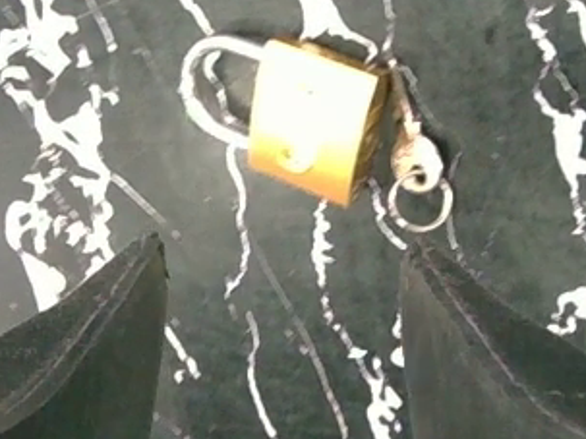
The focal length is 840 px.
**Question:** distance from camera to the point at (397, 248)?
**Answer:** 8.8 inches from the camera.

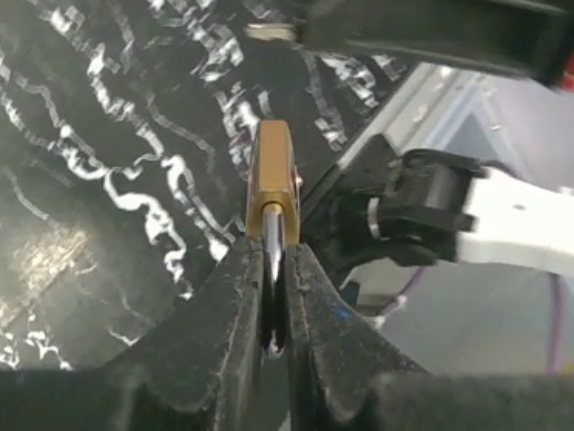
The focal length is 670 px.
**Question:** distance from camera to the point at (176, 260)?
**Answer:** 20.7 inches from the camera.

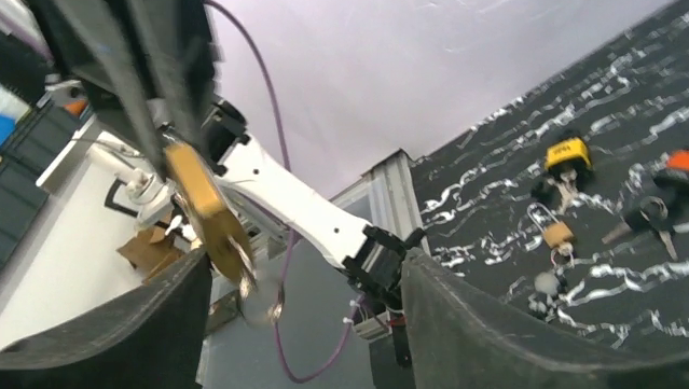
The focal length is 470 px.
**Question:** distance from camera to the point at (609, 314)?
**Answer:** 19.7 inches from the camera.

